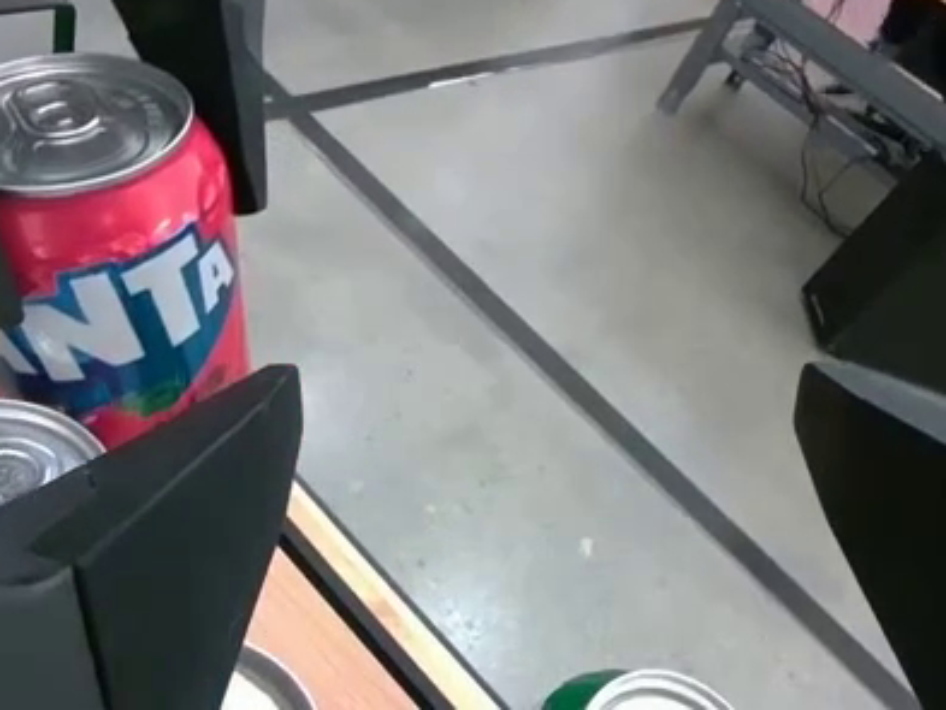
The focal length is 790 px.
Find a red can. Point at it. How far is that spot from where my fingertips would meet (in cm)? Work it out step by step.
Where the fingertips would meet: pixel (570, 405), depth ≈ 10.9 cm
Red can: pixel (83, 145), depth ≈ 16.0 cm
Ahead = object depth − fingertip depth = 16.0 − 10.9 = 5.1 cm
Right of the fingertips ≈ -9.5 cm
Down from the fingertips ≈ -4.4 cm
Total distance = √(ahead² + right² + down²) = √(5.1² + (-9.5)² + (-4.4)²) = 11.6 cm
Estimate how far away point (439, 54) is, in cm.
246.5
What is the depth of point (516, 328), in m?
1.731
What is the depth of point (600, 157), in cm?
239.4
